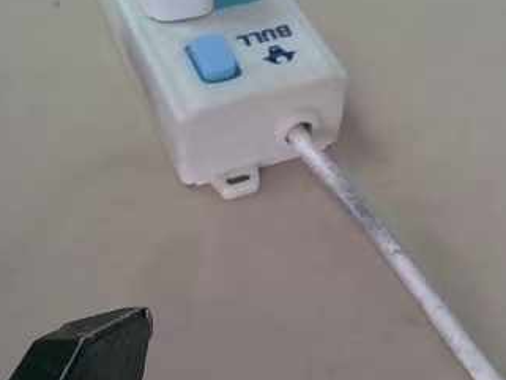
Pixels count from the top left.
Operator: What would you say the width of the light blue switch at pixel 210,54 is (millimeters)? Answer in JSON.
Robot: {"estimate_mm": 12}
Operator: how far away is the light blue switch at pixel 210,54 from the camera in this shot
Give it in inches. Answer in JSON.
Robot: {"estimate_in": 7.6}
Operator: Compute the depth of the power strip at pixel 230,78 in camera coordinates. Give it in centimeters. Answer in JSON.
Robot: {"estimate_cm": 19.1}
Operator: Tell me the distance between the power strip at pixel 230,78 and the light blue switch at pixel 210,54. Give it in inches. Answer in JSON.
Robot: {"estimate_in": 0.4}
